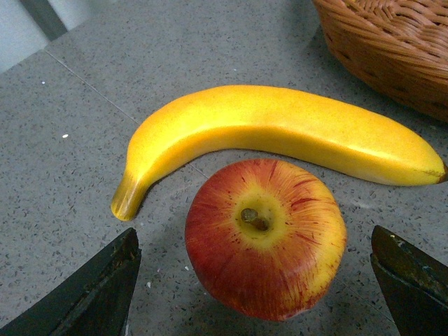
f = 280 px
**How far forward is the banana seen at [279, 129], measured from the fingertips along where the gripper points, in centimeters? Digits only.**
7.8

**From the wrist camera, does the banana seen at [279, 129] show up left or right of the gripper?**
right

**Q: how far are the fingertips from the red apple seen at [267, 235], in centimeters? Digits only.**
0.9

